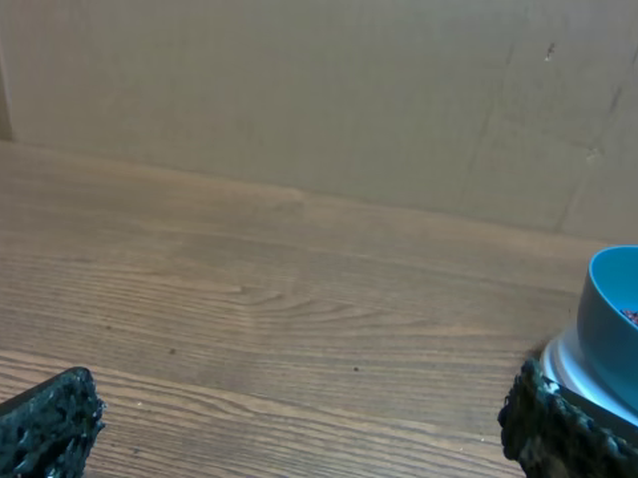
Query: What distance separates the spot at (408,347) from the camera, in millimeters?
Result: ~361 millimeters
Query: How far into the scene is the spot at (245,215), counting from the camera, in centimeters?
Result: ~53.0 centimeters
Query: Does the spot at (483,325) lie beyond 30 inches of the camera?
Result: no
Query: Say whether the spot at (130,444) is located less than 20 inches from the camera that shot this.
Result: yes
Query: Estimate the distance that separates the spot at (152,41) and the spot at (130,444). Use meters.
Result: ~0.495 meters
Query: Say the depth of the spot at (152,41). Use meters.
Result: ~0.554 meters
